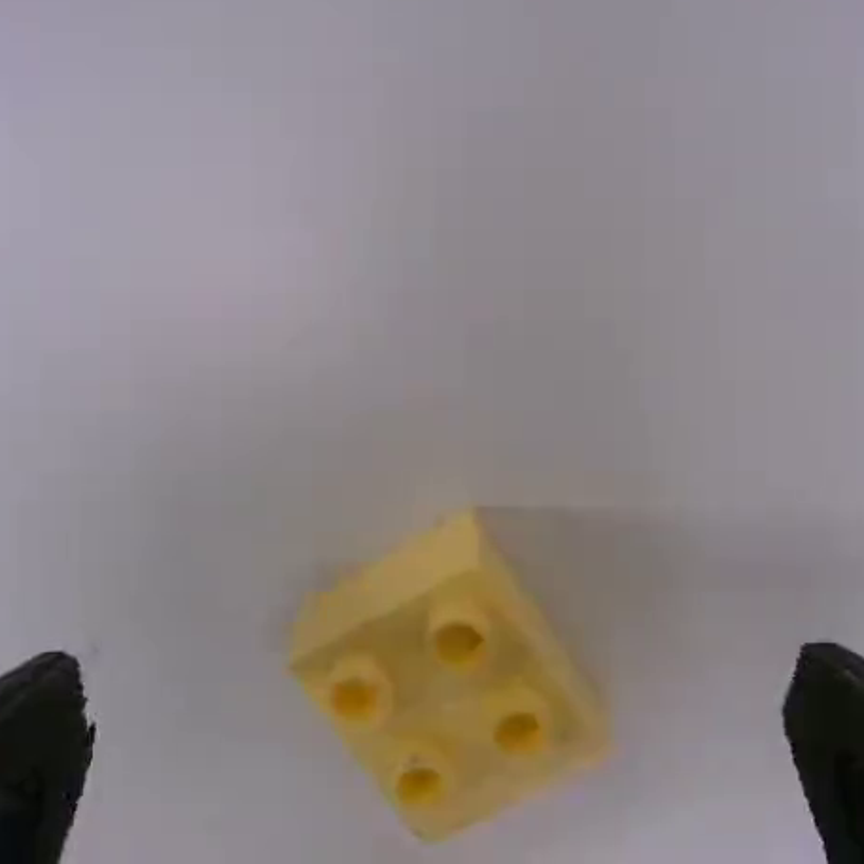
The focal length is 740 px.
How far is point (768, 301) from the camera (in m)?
0.11
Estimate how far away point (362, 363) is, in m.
0.11
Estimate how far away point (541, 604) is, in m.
0.12
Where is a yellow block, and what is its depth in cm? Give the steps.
Position in the image: (462, 689)
Edge pixels: (364, 565), (524, 797)
Size in the image = sqrt((524 - 364)^2 + (797 - 565)^2) = 282 px
True size: about 4.1 cm
Distance from the camera = focal length * true size / size in the image = 740 * 4.1 / 282 = 10.8 cm
